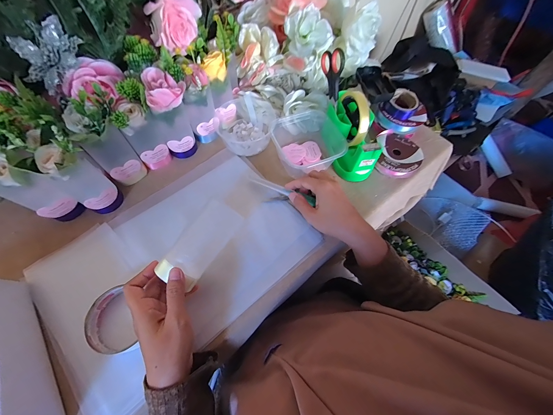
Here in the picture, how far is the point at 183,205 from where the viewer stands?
1.344ft

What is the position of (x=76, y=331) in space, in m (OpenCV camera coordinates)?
(-0.252, 0.157, 0.298)

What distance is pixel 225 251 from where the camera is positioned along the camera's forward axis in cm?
35.2

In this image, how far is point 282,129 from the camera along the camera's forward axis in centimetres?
48.0

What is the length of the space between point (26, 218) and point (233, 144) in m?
0.36

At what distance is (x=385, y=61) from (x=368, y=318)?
0.81 meters

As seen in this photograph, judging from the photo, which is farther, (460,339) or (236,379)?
(236,379)

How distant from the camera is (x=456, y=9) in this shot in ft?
3.45

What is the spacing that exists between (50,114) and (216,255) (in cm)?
28.4

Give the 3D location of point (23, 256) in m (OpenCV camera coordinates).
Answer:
(-0.380, 0.074, 0.356)

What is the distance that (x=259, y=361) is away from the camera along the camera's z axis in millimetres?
330

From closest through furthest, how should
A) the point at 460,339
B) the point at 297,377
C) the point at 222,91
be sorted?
1. the point at 460,339
2. the point at 297,377
3. the point at 222,91

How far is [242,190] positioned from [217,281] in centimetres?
16.5

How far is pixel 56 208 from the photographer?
0.36 metres

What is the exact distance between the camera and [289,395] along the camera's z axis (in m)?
0.24

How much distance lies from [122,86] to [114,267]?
0.26 metres

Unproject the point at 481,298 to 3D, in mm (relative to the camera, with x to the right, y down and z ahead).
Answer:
(634, 283, 732)

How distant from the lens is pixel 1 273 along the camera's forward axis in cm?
33.8

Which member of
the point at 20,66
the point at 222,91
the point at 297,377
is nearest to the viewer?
the point at 297,377

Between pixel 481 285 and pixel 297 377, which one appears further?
pixel 481 285

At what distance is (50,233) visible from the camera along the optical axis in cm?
37.6

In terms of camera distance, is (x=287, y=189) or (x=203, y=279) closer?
(x=203, y=279)

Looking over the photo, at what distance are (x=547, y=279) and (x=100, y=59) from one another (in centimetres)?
112.2
